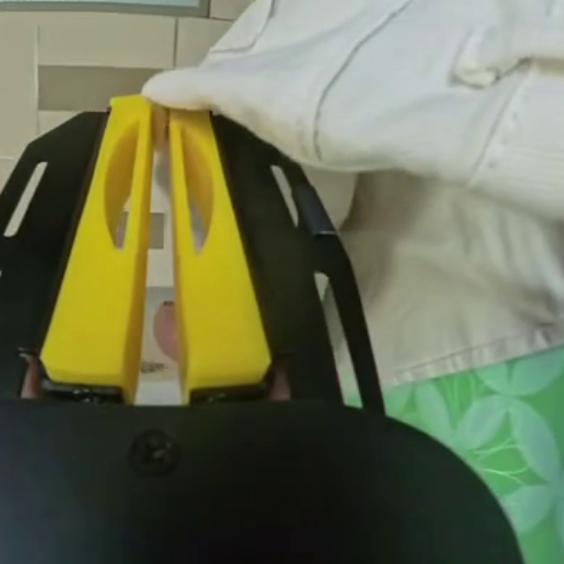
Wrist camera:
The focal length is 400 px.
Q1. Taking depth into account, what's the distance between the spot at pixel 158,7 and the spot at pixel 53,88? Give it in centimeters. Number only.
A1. 41.5

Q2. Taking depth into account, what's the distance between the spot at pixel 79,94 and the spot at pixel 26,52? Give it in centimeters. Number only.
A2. 21.7

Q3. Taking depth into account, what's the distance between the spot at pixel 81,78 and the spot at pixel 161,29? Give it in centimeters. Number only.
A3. 29.4

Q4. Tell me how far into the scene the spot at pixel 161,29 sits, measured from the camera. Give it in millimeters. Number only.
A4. 972

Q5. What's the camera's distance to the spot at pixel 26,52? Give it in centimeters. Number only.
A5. 87.2

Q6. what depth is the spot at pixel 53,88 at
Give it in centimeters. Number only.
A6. 96.3

